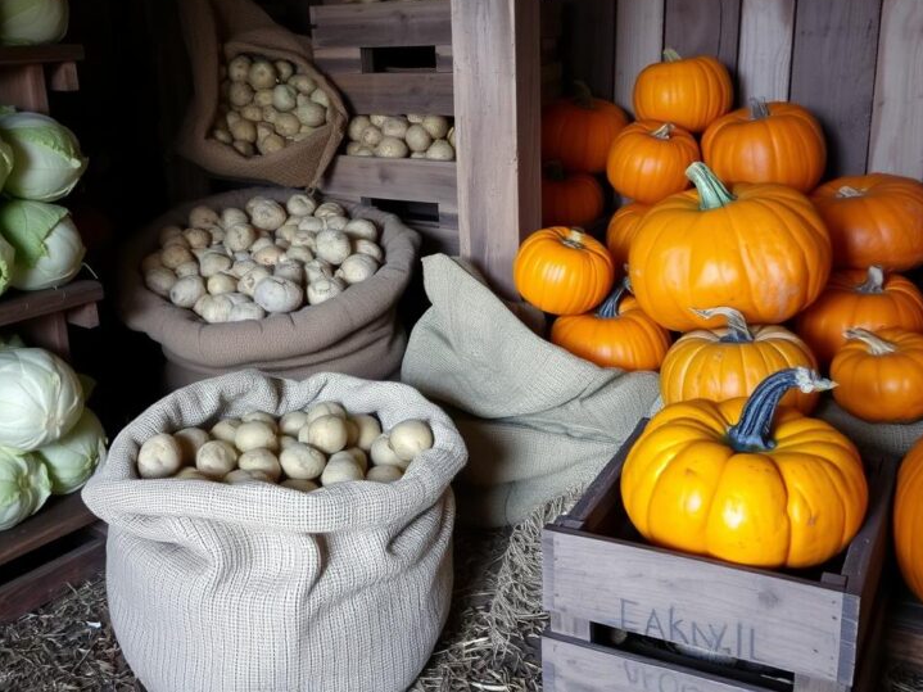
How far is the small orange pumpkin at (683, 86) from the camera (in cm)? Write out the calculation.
Endpoints: (632, 92), (734, 92)
True span ≈ 28.8 cm
Span in the image = 734 − 632 = 102 px
Focal length ≈ 990 px
Depth = focal length × true span / span in the image = 990 × 28.8 / 102 = 279.5 cm
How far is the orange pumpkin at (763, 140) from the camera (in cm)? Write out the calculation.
Endpoints: (699, 145), (826, 145)
True span ≈ 33.1 cm
Span in the image = 826 − 699 = 127 px
Depth = focal length × true span / span in the image = 990 × 33.1 / 127 = 258.0 cm
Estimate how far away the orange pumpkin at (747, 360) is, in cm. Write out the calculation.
Endpoints: (661, 363), (818, 371)
True span ≈ 31.6 cm
Span in the image = √((818 − 661)² + (371 − 363)²) = 157 px
Depth = focal length × true span / span in the image = 990 × 31.6 / 157 = 199.3 cm
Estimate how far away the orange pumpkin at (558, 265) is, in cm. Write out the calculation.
Endpoints: (512, 271), (615, 271)
True span ≈ 25.4 cm
Span in the image = 615 − 512 = 103 px
Depth = focal length × true span / span in the image = 990 × 25.4 / 103 = 244.1 cm
